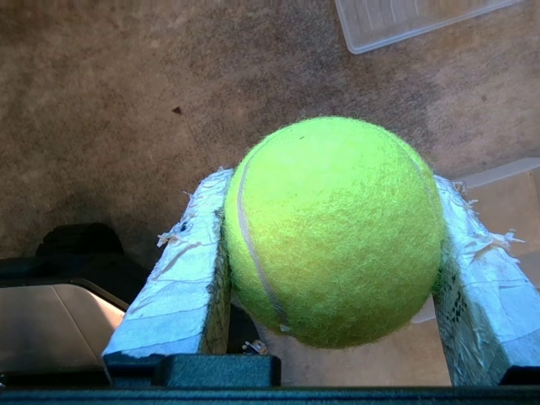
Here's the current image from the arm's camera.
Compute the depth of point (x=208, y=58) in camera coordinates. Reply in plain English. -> Point (x=208, y=58) is at a depth of 21.1 inches.
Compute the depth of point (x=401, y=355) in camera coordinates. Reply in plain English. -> Point (x=401, y=355) is at a depth of 24.2 inches.
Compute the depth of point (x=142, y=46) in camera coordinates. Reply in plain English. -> Point (x=142, y=46) is at a depth of 21.3 inches.
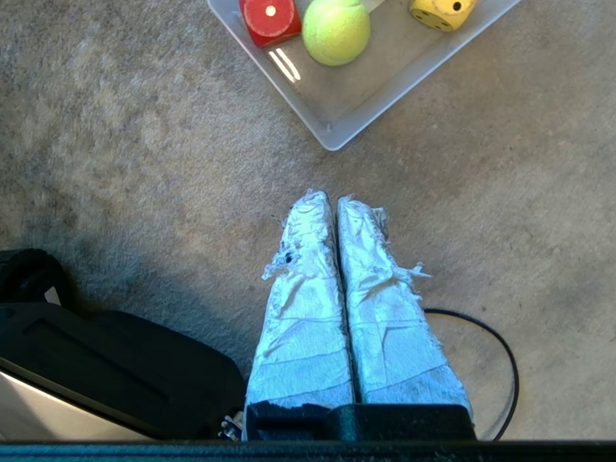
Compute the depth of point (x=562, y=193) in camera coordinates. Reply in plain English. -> Point (x=562, y=193) is at a depth of 19.5 inches.
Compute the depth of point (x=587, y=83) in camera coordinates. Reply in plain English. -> Point (x=587, y=83) is at a depth of 17.9 inches.
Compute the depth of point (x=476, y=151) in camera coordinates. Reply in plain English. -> Point (x=476, y=151) is at a depth of 18.7 inches.
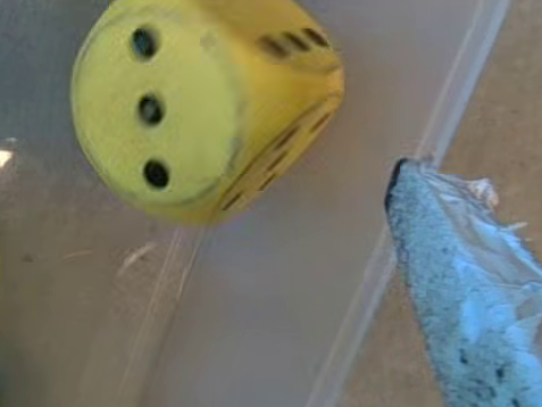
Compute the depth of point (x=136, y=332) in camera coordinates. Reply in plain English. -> Point (x=136, y=332) is at a depth of 9.9 inches.
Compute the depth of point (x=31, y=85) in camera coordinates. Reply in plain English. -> Point (x=31, y=85) is at a depth of 8.4 inches.
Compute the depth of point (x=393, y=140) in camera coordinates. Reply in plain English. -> Point (x=393, y=140) is at a depth of 11.1 inches.
